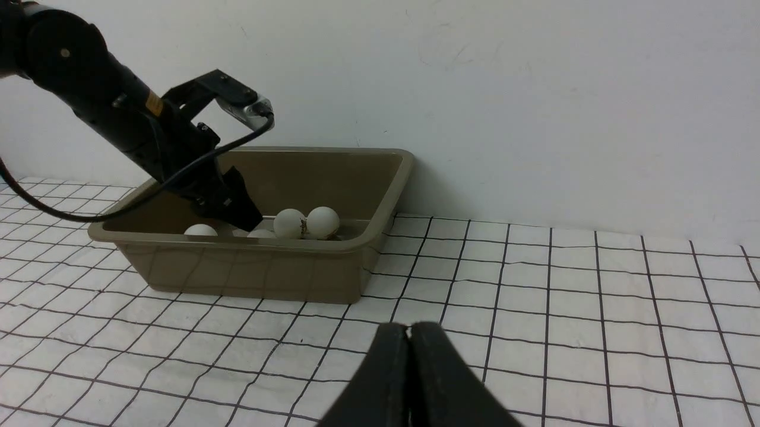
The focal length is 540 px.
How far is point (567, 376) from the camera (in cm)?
43.7
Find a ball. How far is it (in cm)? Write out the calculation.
Location: (323, 221)
Endpoints: (306, 222), (339, 222)
Size in pixels = 339 - 306 = 33 px
Actual size ~ 3.9 cm
Distance from the camera = focal length * actual size / size in pixels = 540 * 3.9 / 33 = 63.8 cm
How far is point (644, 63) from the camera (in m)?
0.517
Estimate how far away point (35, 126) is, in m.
0.861
